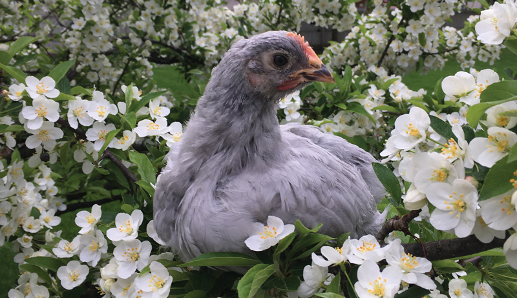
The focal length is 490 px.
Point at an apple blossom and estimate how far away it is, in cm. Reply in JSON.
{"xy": [453, 206], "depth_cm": 27.9}
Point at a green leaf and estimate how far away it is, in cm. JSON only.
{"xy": [221, 260], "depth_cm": 34.7}
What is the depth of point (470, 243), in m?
0.309
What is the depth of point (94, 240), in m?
0.452
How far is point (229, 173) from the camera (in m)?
0.410
